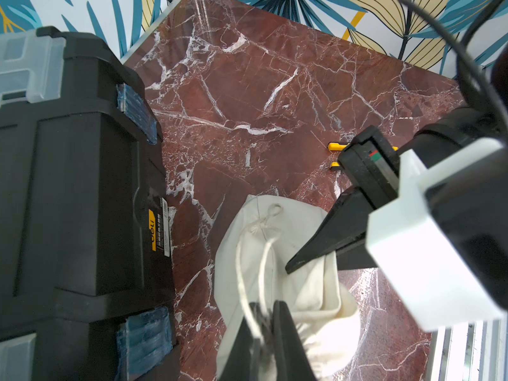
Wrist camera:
1. how far is the black toolbox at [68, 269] in front of gripper along the direction its pointing
A) 12.2 centimetres
B) 5.8 centimetres
B) 5.8 centimetres
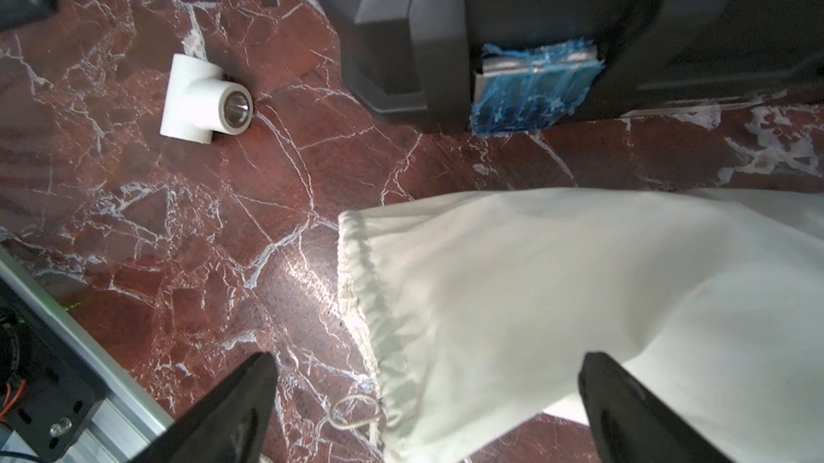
2. how far is the cream cloth drawstring soil bag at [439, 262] in front of gripper along the direction its pointing
A) 4.5 centimetres
B) 9.8 centimetres
C) 2.1 centimetres
A) 4.5 centimetres
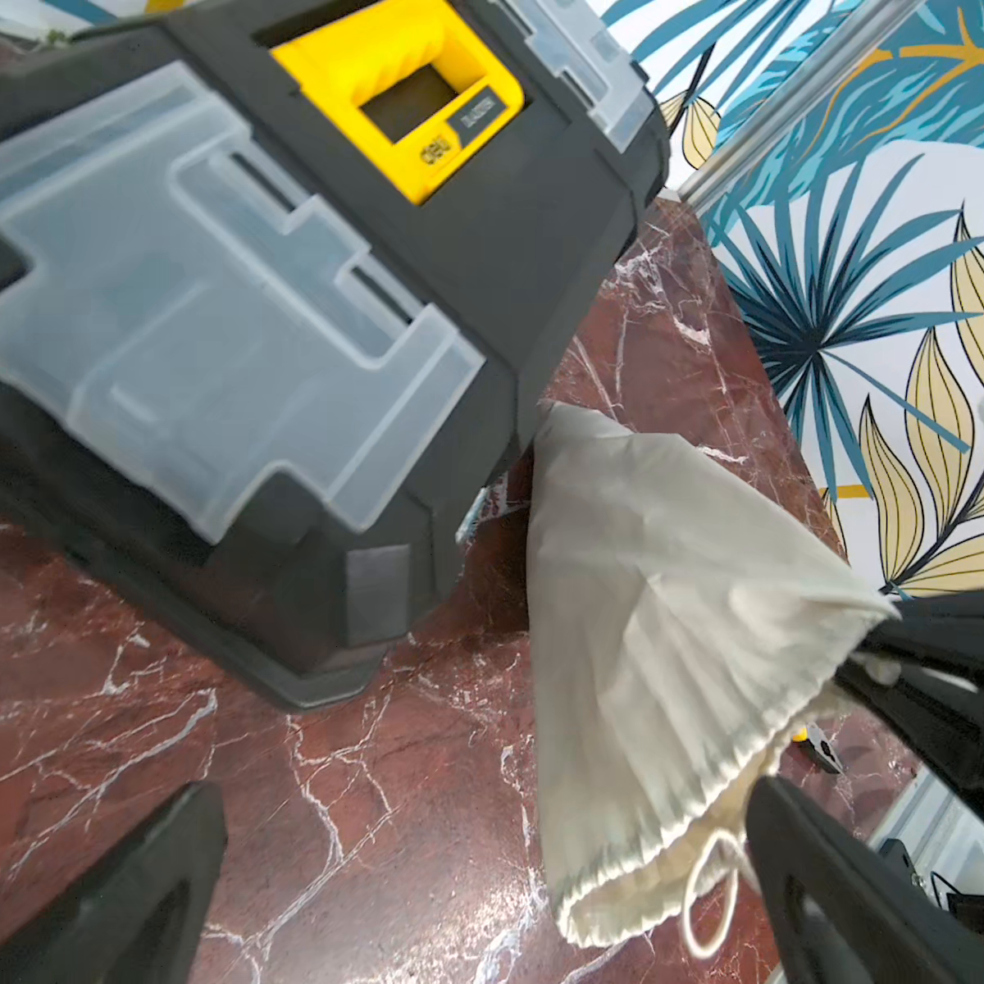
3. how far is the black toolbox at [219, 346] in front of gripper along the direction its pointing
A) 8.8 centimetres
B) 16.8 centimetres
C) 4.6 centimetres
A) 8.8 centimetres
